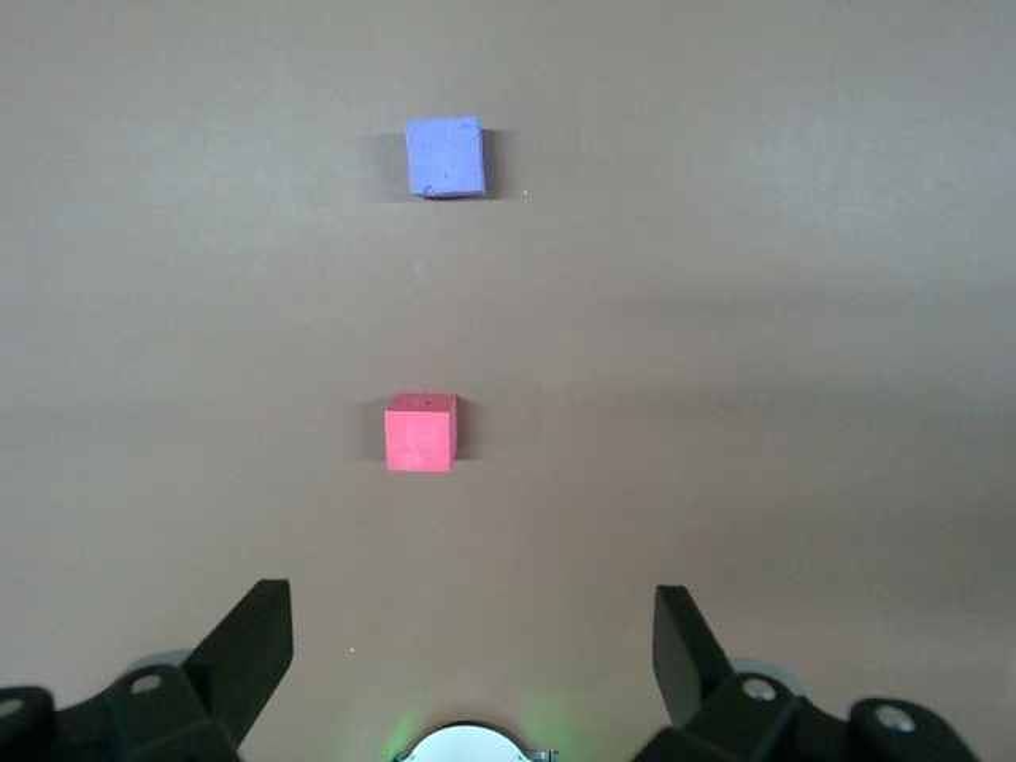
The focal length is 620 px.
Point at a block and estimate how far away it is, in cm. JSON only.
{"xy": [442, 146], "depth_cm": 50.8}
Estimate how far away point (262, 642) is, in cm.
13.3
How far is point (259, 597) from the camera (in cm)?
13.6
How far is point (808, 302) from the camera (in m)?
0.593
